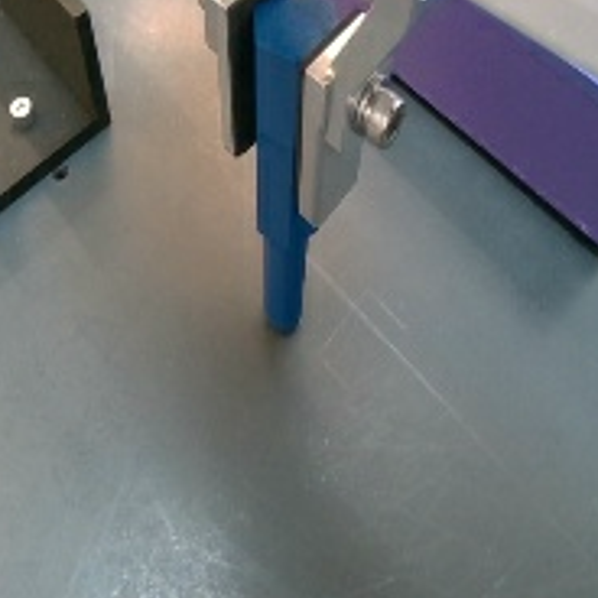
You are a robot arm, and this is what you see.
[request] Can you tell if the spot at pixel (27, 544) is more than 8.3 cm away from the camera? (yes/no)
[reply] Yes.
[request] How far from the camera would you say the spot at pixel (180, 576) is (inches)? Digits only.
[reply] 6.6
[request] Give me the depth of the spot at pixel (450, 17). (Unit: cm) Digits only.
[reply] 22.4
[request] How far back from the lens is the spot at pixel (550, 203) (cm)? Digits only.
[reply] 23.6
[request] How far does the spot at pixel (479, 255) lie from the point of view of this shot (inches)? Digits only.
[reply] 9.0
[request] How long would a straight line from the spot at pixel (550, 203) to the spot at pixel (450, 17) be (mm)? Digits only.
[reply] 78
